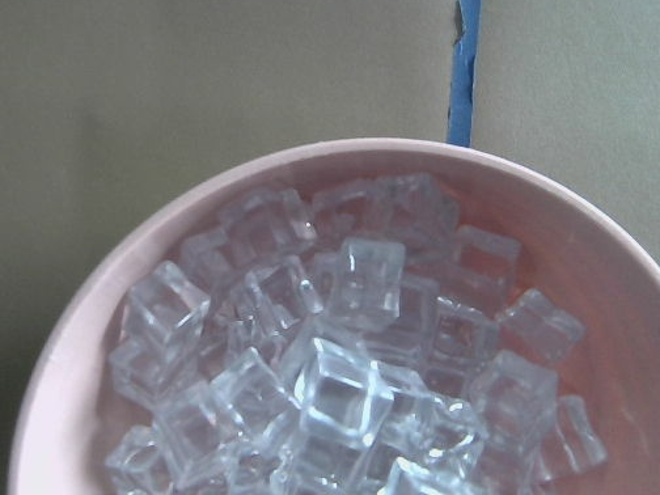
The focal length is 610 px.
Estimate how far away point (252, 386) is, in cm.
20.2
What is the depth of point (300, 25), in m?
0.261
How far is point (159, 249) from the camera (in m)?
0.197
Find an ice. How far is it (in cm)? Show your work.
Position in the image: (541, 330)
Opposite edges: (511, 306), (567, 351)
Apparent span = √((567 - 511)² + (351 - 306)²) = 72 px
Actual span ≈ 2.4 cm
Depth = focal length · actual span / apparent span = 610 · 2.4 / 72 = 20.3 cm
